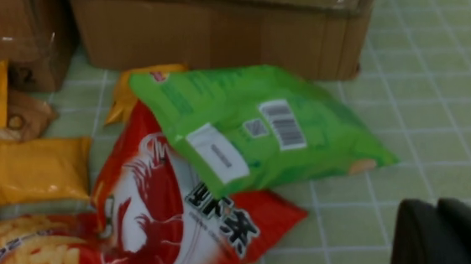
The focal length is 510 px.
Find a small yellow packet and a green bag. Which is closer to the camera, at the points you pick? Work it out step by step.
Small yellow packet: at (39, 170), depth ≈ 40.4 cm
Green bag: at (253, 126), depth ≈ 33.7 cm
Comparison: 33.7 < 40.4
Closer to the camera: green bag
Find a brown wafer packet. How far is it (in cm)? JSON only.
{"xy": [31, 114], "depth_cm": 46.0}
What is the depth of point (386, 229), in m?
0.395
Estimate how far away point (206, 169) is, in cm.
31.4
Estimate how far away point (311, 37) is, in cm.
47.7
